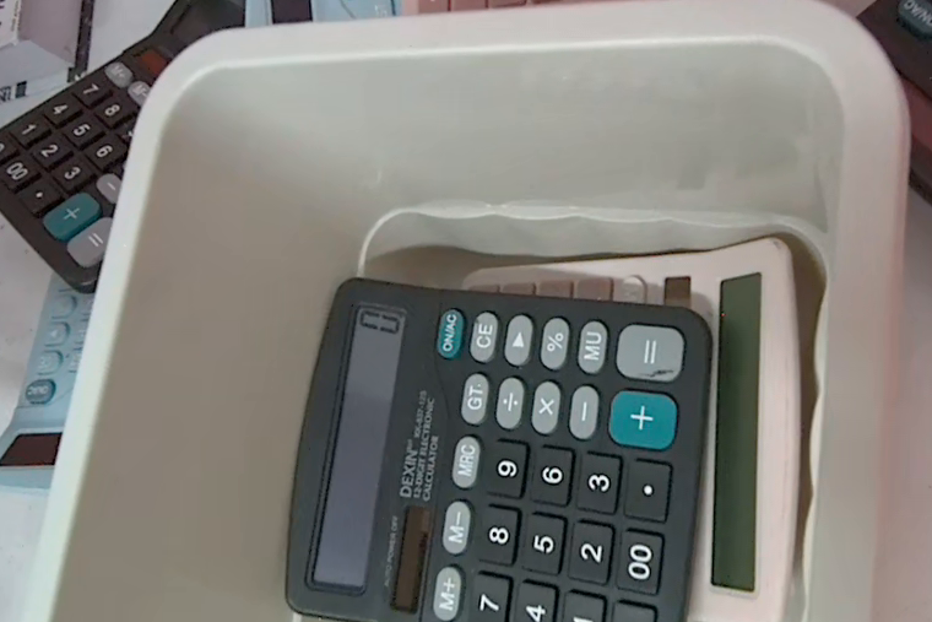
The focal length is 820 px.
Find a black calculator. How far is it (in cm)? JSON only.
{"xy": [508, 421], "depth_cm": 29.3}
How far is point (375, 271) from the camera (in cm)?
33.3
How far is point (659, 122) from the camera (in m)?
0.233
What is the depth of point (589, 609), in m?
0.274
